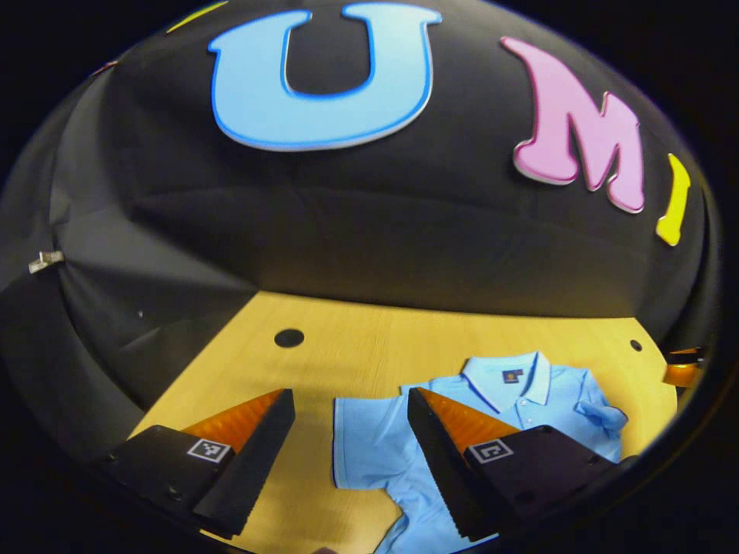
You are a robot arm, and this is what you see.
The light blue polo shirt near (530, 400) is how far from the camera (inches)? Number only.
10.3
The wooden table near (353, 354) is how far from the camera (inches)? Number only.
14.6
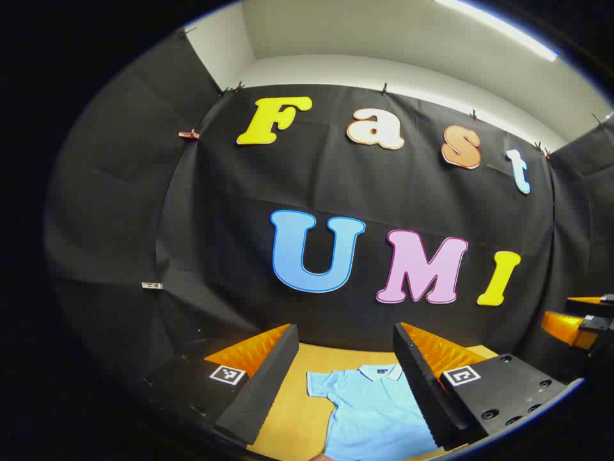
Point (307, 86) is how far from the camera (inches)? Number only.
29.8
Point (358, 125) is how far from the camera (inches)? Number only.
28.3
